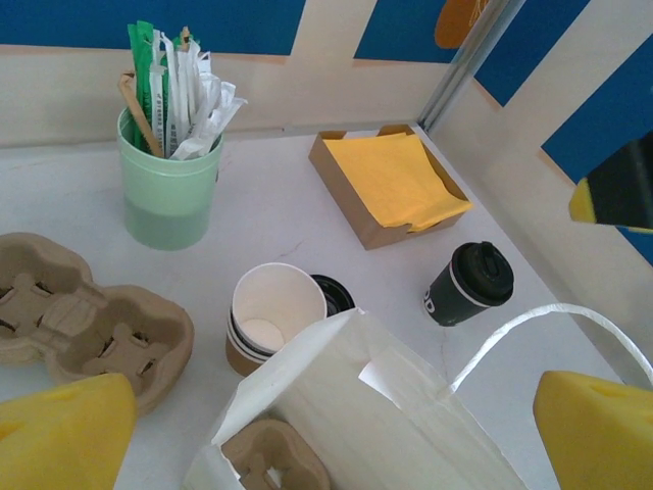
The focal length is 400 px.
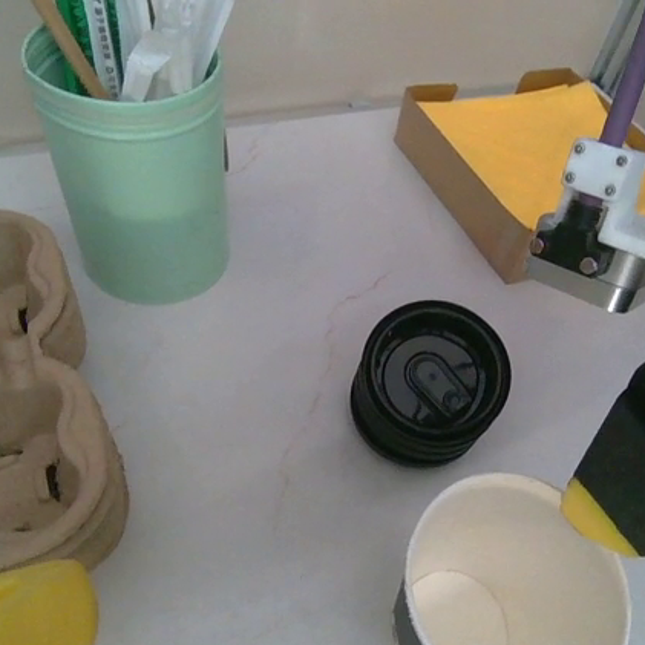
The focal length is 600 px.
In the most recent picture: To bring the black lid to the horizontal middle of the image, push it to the left.
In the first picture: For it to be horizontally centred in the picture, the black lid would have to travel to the left.
